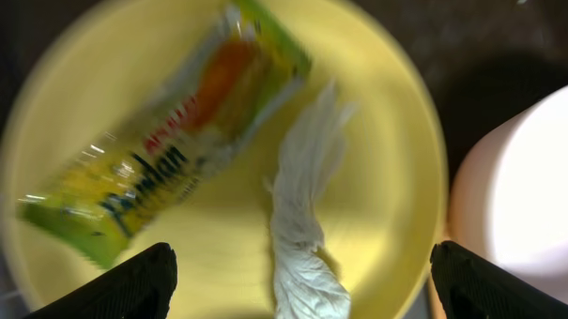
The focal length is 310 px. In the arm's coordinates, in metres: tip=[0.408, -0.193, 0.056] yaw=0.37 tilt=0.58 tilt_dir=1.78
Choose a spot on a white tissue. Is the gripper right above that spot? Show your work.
White tissue: pixel (312, 296)
Going straight down, the gripper lands at: (288, 231)
Gap right in the image ≈ 0.011 m
Gap up in the image ≈ -0.030 m
Image right, in the arm's axes = (cos(yaw), sin(yaw)) = (cos(0.37), sin(0.37)) = (0.932, 0.362)
Image up, in the arm's axes = (-sin(yaw), cos(yaw)) = (-0.362, 0.932)
Move = gap right * image right + gap up * image up = 0.011 * (0.932, 0.362) + (-0.030) * (-0.362, 0.932) = (0.021, -0.024) m
New position = tip + move = (0.408, -0.193) + (0.021, -0.024) = (0.429, -0.217) m
Length of the move = sqrt(0.021^2 + (-0.024)^2) = 0.032 m
Lined up (within 0.02 m)? 0.032 >= 0.02, so no
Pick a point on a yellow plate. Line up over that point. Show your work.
Yellow plate: pixel (111, 59)
Going straight down, the gripper lands at: (288, 231)
Gap right in the image ≈ -0.084 m
Gap up in the image ≈ 0.080 m
Image right, in the arm's axes = (cos(yaw), sin(yaw)) = (cos(0.37), sin(0.37)) = (0.932, 0.362)
Image up, in the arm's axes = (-sin(yaw), cos(yaw)) = (-0.362, 0.932)
Move = gap right * image right + gap up * image up = -0.084 * (0.932, 0.362) + 0.080 * (-0.362, 0.932) = (-0.107, 0.044) m
New position = tip + move = (0.408, -0.193) + (-0.107, 0.044) = (0.301, -0.149) m
Length of the move = sqrt((-0.107)^2 + 0.044^2) = 0.116 m
Lined up before the move (within 0.02 m)? 0.116 >= 0.02, so no
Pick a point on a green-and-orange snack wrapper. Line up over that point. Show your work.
Green-and-orange snack wrapper: pixel (145, 163)
Going straight down, the gripper lands at: (288, 231)
Gap right in the image ≈ -0.067 m
Gap up in the image ≈ 0.032 m
Image right, in the arm's axes = (cos(yaw), sin(yaw)) = (cos(0.37), sin(0.37)) = (0.932, 0.362)
Image up, in the arm's axes = (-sin(yaw), cos(yaw)) = (-0.362, 0.932)
Move = gap right * image right + gap up * image up = -0.067 * (0.932, 0.362) + 0.032 * (-0.362, 0.932) = (-0.074, 0.006) m
New position = tip + move = (0.408, -0.193) + (-0.074, 0.006) = (0.334, -0.187) m
Length of the move = sqrt((-0.074)^2 + 0.006^2) = 0.074 m
Lined up before the move (within 0.02 m)? 0.074 >= 0.02, so no
